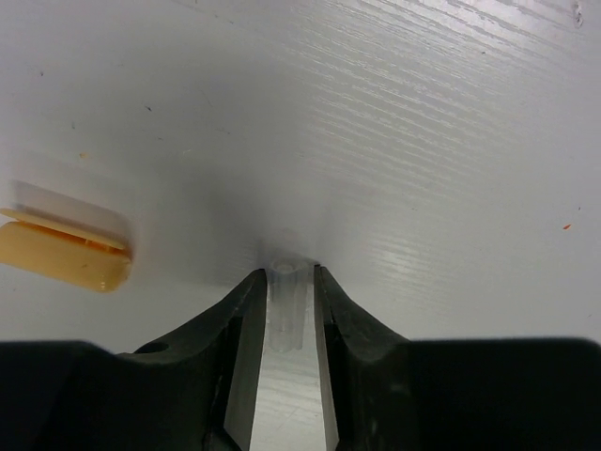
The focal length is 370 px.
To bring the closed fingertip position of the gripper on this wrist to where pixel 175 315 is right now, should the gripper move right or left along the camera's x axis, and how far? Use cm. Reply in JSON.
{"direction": "left", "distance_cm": 5.0}

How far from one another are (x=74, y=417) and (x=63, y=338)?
159 mm

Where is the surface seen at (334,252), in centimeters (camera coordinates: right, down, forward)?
(1.3, 1.0, 15.1)

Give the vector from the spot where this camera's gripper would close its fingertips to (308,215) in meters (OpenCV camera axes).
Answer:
(0.008, -0.024, -0.006)

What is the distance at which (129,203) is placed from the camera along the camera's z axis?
0.138 m

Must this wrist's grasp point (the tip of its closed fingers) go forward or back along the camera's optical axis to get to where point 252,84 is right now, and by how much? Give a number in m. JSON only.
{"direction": "back", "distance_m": 0.026}

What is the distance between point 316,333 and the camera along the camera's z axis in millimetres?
149

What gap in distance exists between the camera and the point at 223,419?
0.073m

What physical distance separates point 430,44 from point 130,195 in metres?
0.117

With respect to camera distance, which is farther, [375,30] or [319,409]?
[319,409]

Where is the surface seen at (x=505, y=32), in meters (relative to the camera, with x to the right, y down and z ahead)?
(0.066, -0.064, 0.120)

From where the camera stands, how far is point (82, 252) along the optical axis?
12.9 cm

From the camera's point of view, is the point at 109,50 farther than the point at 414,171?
No

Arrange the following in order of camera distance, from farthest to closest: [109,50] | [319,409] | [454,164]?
[319,409] > [454,164] > [109,50]

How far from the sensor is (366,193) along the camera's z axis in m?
0.141

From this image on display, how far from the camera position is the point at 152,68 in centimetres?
12.0

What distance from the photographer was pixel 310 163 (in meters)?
0.135

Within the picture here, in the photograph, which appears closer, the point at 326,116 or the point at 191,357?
the point at 191,357

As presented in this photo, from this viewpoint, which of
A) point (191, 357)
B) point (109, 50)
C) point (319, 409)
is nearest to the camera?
point (191, 357)

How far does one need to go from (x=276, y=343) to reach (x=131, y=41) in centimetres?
13.0

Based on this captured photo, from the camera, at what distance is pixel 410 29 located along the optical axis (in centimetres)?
11.8

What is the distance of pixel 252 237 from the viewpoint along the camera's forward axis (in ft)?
0.480

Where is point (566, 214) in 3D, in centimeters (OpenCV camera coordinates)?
(10.7, -0.5, 14.8)

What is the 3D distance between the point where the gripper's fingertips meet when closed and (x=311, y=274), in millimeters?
10

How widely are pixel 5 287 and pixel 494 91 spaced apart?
0.668ft

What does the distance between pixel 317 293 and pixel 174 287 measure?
0.212 feet

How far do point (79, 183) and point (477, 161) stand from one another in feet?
0.482
